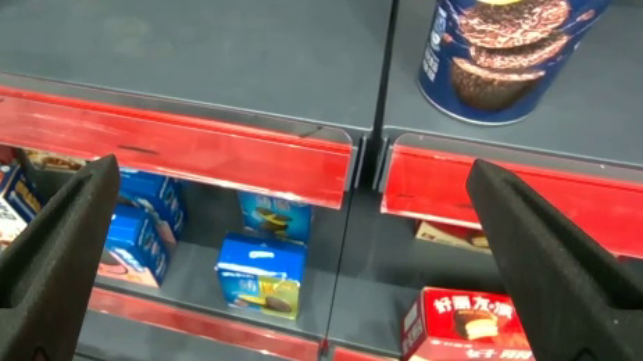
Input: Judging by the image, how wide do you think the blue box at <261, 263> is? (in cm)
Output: 9.7 centimeters
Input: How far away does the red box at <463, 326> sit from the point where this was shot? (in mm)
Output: 484 millimeters
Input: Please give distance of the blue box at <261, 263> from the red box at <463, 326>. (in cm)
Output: 22.5 centimeters
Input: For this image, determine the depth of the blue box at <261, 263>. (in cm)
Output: 51.4 centimeters
